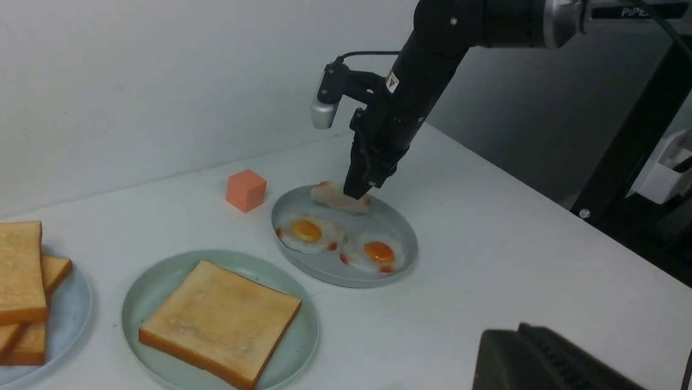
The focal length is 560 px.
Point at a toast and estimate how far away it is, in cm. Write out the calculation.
Position in the image: (219, 325)
Edge pixels: (169, 296), (275, 348)
Span in pixels = sqrt((275 - 169)^2 + (348 - 296)^2) = 118 px
Real span: about 11.8 cm
Distance = focal length * real span / span in pixels = 560 * 11.8 / 118 = 56.0 cm
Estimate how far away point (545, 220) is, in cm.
86.2
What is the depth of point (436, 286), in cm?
70.3
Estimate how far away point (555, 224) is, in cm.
85.7
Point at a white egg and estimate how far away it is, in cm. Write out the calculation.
Position in the image: (373, 253)
Edge pixels: (341, 249), (404, 254)
Span in pixels = sqrt((404 - 341)^2 + (254 - 249)^2) = 63 px
Real span: about 8.1 cm
Distance = focal length * real span / span in pixels = 560 * 8.1 / 63 = 72.0 cm
